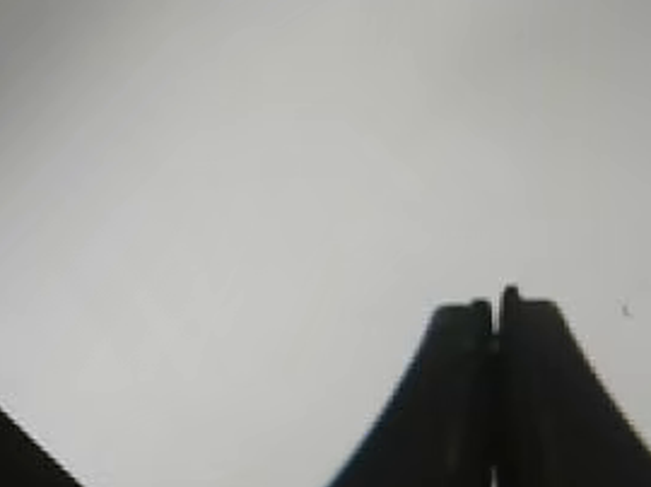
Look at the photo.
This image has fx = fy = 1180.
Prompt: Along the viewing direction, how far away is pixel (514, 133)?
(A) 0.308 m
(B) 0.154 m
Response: A

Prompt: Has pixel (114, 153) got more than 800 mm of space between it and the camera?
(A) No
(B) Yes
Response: A

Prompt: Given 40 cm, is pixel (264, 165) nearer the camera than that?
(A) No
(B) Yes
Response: B

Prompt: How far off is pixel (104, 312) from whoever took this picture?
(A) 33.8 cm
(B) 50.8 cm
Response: A

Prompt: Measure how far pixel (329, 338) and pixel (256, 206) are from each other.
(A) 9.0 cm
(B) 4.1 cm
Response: B

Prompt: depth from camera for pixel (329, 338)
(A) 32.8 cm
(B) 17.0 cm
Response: A

